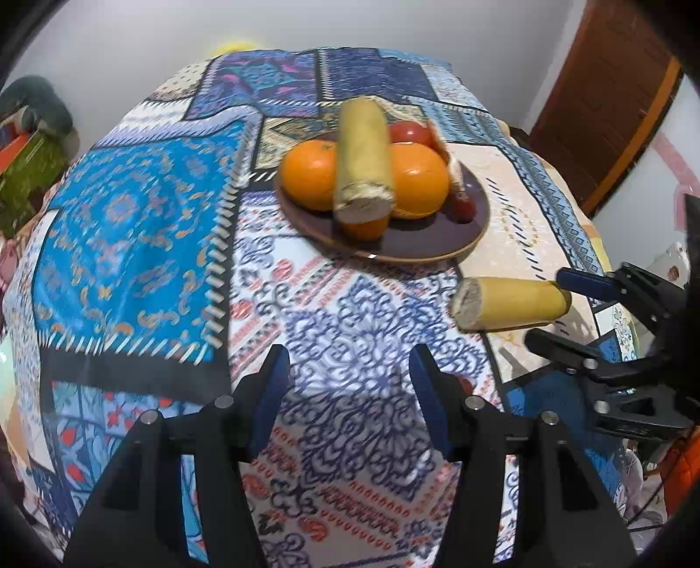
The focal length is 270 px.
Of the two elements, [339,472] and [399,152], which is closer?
[339,472]

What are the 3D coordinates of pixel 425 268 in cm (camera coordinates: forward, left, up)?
(19.8, -5.6, 0.9)

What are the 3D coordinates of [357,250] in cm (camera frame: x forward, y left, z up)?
(17.6, -0.4, 2.0)

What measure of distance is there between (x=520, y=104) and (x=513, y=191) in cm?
201.6

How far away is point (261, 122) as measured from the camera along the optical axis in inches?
10.90

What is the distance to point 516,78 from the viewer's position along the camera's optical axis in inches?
46.75

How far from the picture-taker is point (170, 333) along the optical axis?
0.147 meters

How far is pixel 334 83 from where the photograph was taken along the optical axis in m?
0.361

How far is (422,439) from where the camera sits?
13.3cm

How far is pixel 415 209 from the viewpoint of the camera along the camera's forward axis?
0.619 feet

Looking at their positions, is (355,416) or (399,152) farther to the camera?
(399,152)

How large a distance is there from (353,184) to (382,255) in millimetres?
57

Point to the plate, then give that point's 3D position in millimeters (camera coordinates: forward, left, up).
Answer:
[438,245], at (192, -65, 27)

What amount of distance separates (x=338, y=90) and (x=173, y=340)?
41.1 centimetres

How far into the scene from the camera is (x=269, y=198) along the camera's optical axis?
8.33 inches

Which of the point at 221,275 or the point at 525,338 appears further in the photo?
the point at 221,275

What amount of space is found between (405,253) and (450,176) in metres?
0.077

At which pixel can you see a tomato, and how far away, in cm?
(409,131), 23.1 cm

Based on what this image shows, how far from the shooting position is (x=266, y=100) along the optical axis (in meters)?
0.306

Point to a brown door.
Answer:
(613, 101)
